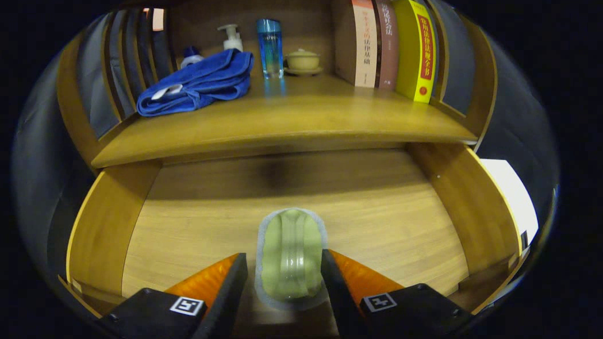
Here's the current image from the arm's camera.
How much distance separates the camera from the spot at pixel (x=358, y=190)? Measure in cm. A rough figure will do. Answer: 27cm.
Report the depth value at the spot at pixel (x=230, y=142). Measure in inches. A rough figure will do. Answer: 6in.
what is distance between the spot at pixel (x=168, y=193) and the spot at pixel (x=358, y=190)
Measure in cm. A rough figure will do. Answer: 31cm.
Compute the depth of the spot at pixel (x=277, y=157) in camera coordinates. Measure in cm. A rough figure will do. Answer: 32cm.
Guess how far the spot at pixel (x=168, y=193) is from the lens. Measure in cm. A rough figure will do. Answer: 25cm.
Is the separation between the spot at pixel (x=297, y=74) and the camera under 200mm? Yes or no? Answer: No.
